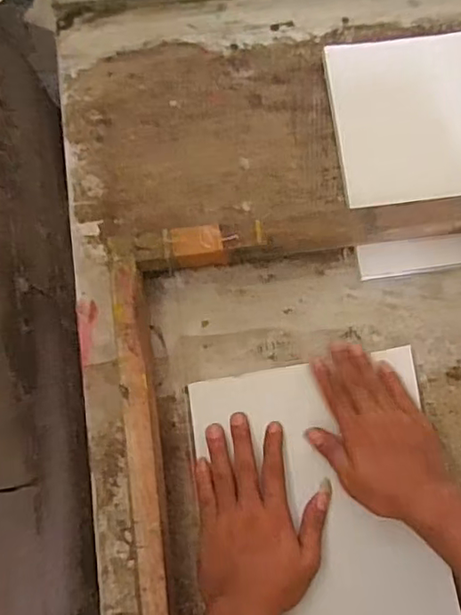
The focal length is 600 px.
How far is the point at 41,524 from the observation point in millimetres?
993

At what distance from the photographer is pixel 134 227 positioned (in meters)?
0.66

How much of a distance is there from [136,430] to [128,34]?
0.45 metres

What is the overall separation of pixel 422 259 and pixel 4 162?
789mm

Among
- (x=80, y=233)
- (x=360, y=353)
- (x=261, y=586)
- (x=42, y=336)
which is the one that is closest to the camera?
(x=261, y=586)

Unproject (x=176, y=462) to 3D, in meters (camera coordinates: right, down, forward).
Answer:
(-0.052, 0.153, 0.596)

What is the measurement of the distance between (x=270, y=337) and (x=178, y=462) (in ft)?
0.51

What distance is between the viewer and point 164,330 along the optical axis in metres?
0.63

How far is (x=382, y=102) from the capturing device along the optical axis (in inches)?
24.98

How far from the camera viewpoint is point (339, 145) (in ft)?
2.11

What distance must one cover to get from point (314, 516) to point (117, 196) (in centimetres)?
38.9

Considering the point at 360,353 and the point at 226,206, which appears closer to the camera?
the point at 360,353

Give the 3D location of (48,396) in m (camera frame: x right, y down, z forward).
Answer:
(-0.311, 0.155, 1.073)

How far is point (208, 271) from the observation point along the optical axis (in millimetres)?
634

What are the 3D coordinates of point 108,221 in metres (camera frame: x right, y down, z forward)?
(-0.129, -0.092, 0.658)

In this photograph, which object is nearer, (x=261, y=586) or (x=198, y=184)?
(x=261, y=586)

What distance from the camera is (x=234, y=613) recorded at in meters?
0.50

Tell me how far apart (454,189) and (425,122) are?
0.08 m

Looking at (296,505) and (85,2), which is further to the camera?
(85,2)

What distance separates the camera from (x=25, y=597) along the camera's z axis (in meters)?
0.93

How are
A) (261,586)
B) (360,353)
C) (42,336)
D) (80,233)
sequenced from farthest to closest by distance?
(42,336) → (80,233) → (360,353) → (261,586)

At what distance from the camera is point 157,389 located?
61.6 cm

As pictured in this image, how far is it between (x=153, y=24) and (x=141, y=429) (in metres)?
0.46
